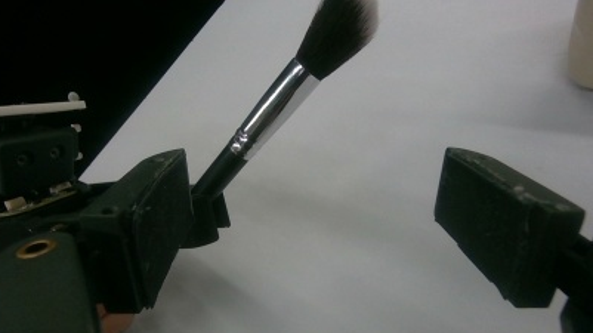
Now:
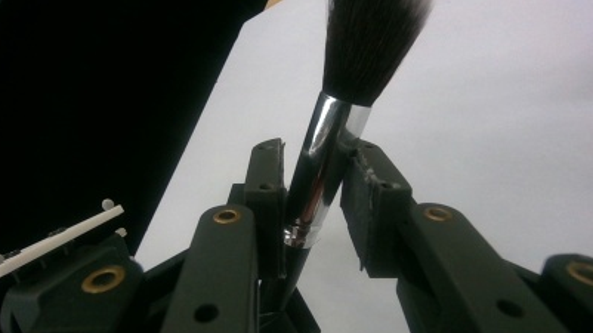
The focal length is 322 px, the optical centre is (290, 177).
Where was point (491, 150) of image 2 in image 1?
[404, 147]
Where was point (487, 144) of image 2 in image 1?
[403, 142]
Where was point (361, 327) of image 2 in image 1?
[273, 269]
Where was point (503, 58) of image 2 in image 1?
[432, 79]
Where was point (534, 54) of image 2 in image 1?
[453, 81]
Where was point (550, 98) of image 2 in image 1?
[454, 117]
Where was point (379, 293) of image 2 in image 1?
[293, 244]
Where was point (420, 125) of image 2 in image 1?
[359, 118]
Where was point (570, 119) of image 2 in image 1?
[461, 134]
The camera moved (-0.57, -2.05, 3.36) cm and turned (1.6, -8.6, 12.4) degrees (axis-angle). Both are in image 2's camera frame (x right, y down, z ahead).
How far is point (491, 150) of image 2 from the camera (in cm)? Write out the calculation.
Same point in image 1: (404, 147)
Lens distortion: small
With the camera's turn undone = (404, 147) rotated by (-1.6, 8.6, -12.4) degrees = (452, 124)
Disparity in x = 452 - 491 = -39 px
Pixels from centre = 452 - 290 = 162 px
Depth = (focal length * move right - pixels from centre * move ahead) / disparity = (322 * (-0.57) - 162 * 3.36) / (-39) = (-183.54 - 544.32) / (-39) = -727.86 / (-39) = 18.7 cm
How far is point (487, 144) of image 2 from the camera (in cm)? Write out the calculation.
Same point in image 1: (403, 142)
Lens distortion: small
With the camera's turn undone = (403, 142) rotated by (-1.6, 8.6, -12.4) degrees = (450, 119)
Disparity in x = 450 - 487 = -37 px
Pixels from centre = 450 - 290 = 160 px
Depth = (focal length * move right - pixels from centre * move ahead) / disparity = (322 * (-0.57) - 160 * 3.36) / (-37) = (-183.54 - 537.6) / (-37) = -721.14 / (-37) = 19.5 cm
